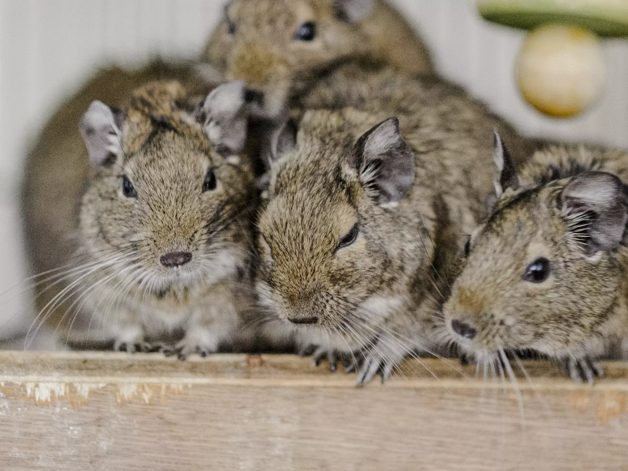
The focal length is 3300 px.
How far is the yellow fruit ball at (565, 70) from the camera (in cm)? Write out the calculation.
Edge pixels: (559, 23), (559, 117)
Physical size ≈ 2.7 cm
Size in the image = 117 − 23 = 94 px
Depth = focal length × physical size / size in the image = 3300 × 2.7 / 94 = 94.8 cm
